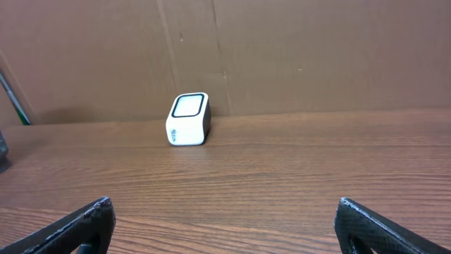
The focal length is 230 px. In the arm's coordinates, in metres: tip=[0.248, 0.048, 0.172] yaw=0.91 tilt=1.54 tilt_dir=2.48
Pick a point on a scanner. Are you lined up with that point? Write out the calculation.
Scanner: at (188, 119)
Where the gripper would land if lowered vertically: below the picture
Gap right in the picture ≈ -0.100 m
Gap up in the picture ≈ 0.406 m
Picture right, in the arm's axes = (cos(yaw), sin(yaw)) = (cos(0.91), sin(0.91)) = (0.614, 0.790)
Picture up, in the arm's axes = (-sin(yaw), cos(yaw)) = (-0.790, 0.614)
Move = gap right × picture right + gap up × picture up = -0.100 × (0.614, 0.790) + 0.406 × (-0.790, 0.614) = (-0.382, 0.170) m
Target = tip + move = (0.248, 0.048) + (-0.382, 0.170) = (-0.134, 0.218) m
Distance to move = √((-0.382)² + 0.170²) = 0.418 m
Lined up (within 0.02 m)? 0.418 ≥ 0.02, so no
